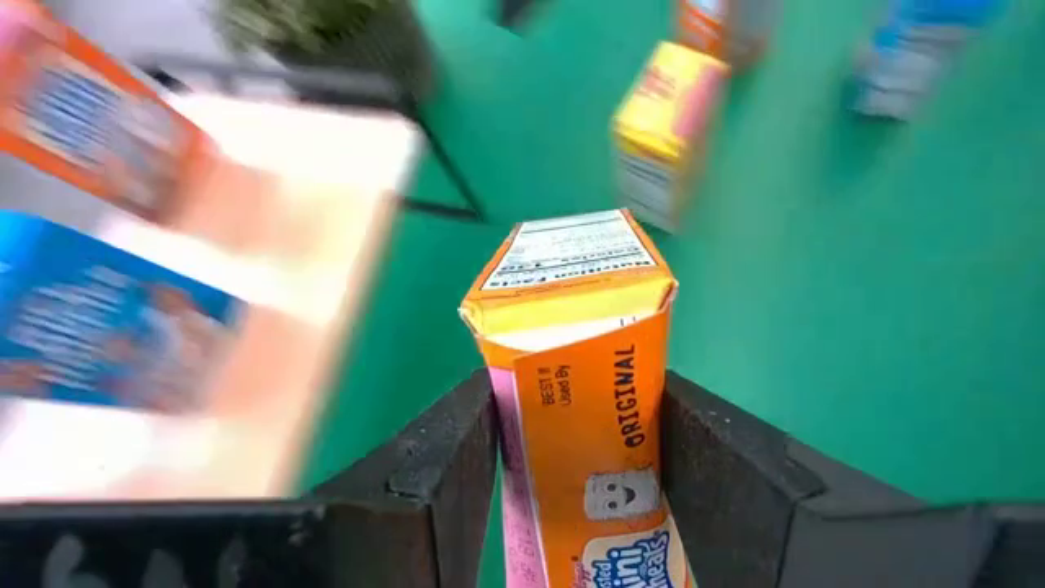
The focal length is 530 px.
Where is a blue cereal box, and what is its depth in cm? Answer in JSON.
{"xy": [118, 327], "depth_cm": 24.8}
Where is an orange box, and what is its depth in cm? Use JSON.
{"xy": [572, 294], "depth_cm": 8.9}
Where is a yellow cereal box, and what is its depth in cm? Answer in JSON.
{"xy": [662, 116], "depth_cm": 32.5}
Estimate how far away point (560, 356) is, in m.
0.086
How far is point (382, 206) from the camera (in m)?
0.318
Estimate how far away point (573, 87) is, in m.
0.493
